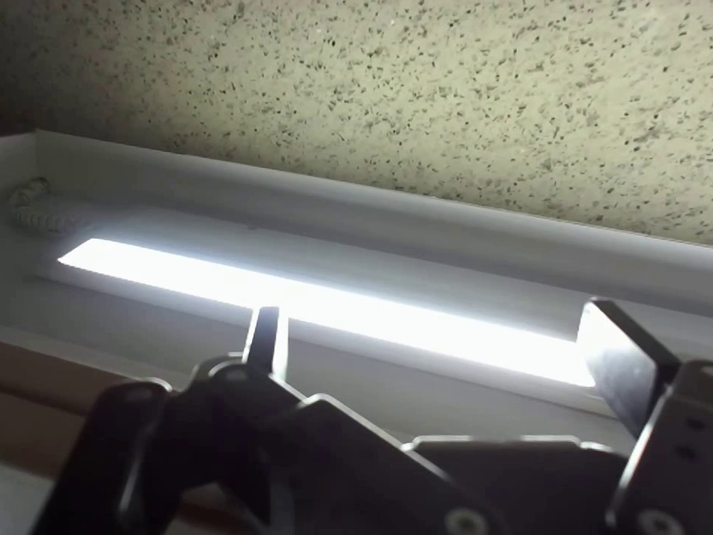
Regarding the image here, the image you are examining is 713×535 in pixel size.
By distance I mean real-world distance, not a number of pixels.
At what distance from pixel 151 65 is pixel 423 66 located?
19.7 centimetres

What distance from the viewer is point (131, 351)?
252mm

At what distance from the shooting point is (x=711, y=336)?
320mm

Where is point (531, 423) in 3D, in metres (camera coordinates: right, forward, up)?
(0.076, 0.239, -0.068)

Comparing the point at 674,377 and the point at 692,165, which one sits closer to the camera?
the point at 674,377

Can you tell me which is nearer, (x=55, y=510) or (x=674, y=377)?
(x=55, y=510)

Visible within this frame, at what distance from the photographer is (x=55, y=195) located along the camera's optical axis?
0.428 metres

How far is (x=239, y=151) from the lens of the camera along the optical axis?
400 mm

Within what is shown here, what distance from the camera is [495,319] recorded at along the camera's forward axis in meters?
0.302

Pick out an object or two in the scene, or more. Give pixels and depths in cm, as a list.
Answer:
- cabinet light (331, 307): 28.8 cm

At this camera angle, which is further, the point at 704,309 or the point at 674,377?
the point at 704,309

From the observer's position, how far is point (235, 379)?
0.368 ft

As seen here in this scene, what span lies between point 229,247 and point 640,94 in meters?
0.264

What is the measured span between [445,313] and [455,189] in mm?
112

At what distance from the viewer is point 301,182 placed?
396 millimetres

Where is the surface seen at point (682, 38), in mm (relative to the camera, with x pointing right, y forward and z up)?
(183, 315, 129)

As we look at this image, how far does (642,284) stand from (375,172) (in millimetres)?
188

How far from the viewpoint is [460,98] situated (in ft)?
1.157
